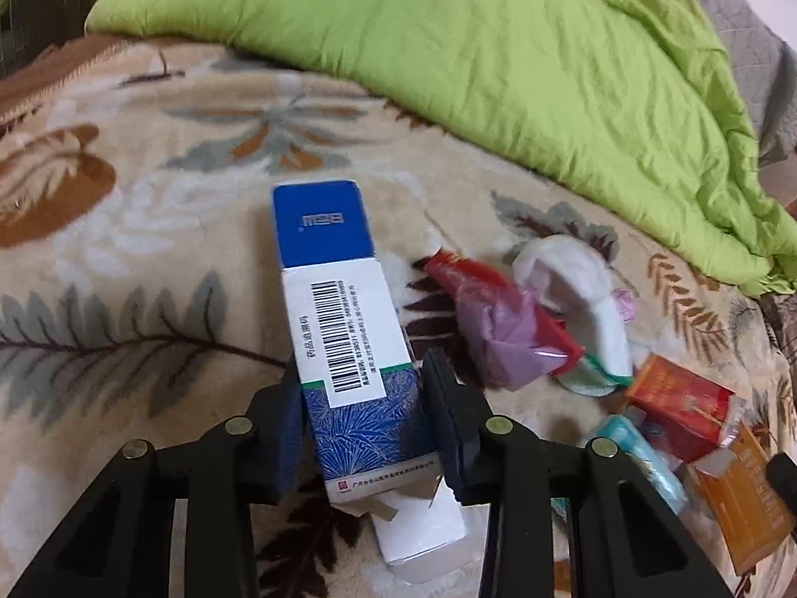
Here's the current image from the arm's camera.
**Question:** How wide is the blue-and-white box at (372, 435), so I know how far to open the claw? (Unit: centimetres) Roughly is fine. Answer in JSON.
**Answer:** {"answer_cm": 3}

